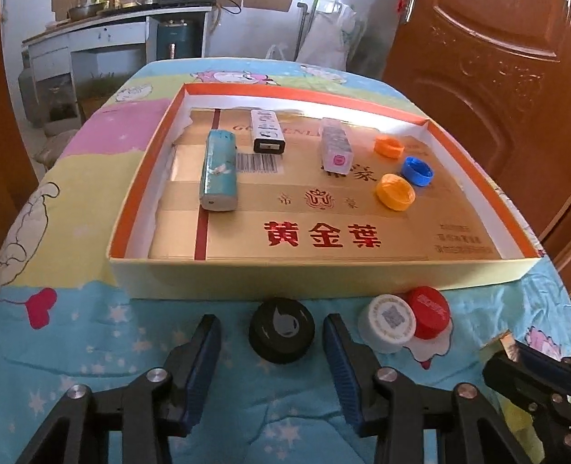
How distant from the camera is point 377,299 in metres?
0.135

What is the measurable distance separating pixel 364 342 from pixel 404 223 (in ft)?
0.341

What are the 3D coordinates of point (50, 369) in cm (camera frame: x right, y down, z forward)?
(-11.0, 6.3, 8.4)

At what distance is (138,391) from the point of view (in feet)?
0.206

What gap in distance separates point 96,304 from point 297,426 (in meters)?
0.113

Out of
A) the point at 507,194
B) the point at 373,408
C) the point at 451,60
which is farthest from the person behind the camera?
the point at 451,60

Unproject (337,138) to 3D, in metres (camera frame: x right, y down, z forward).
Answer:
(0.043, -0.077, 0.217)

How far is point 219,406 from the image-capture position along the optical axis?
0.098 meters

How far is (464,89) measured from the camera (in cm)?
58.7

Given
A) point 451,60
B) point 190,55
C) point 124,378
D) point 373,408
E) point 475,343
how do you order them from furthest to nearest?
point 190,55
point 451,60
point 475,343
point 124,378
point 373,408

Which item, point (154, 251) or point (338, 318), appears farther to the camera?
point (154, 251)

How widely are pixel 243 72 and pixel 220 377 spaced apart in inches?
17.76

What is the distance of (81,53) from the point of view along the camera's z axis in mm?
1092

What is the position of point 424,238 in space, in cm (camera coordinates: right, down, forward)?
(10.4, 0.4, 19.1)

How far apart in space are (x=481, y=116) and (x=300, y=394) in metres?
0.772

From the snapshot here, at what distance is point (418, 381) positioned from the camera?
0.387 feet

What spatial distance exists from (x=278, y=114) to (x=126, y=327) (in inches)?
9.99

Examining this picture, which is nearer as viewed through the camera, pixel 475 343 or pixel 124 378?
pixel 124 378

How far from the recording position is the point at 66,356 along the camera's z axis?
0.091m

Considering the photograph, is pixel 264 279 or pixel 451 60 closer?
pixel 264 279

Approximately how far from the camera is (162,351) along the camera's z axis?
0.108 metres

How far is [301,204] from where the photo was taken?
0.187 metres

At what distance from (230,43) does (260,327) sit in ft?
6.656
